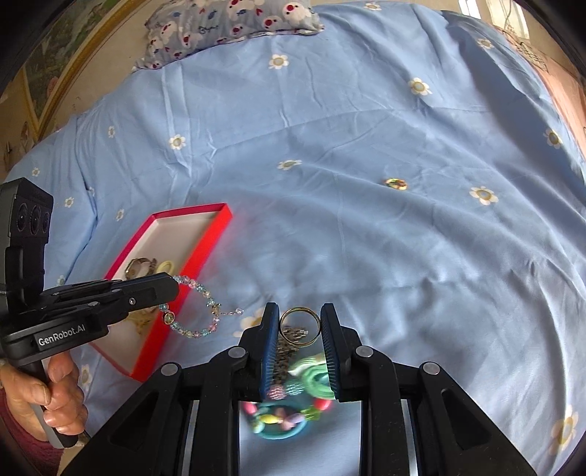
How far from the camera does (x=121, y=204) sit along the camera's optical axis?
0.576 metres

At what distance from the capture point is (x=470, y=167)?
279mm

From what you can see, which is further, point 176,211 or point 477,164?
point 176,211

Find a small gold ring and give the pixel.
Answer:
(396, 183)

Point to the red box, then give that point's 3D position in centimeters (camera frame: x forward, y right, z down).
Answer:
(216, 234), at (31.7, -12.0, -2.4)

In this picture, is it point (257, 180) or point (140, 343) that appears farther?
point (257, 180)

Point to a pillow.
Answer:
(234, 22)

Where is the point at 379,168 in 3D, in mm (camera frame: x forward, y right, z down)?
(324, 130, -131)

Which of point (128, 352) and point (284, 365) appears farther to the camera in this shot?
point (128, 352)

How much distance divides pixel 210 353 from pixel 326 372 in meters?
0.114

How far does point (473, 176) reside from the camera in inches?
10.37

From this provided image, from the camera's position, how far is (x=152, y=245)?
0.368 m

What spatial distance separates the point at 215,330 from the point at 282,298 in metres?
0.077

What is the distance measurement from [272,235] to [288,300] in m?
0.100

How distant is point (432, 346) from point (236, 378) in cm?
14.5

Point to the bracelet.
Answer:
(197,314)

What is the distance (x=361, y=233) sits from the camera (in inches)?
9.38

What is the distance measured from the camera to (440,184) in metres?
0.266

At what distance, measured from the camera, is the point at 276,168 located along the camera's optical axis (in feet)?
1.334

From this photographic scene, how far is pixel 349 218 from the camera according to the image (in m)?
0.257

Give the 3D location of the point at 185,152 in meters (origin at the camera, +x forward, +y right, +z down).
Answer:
(0.485, -0.287, -0.253)
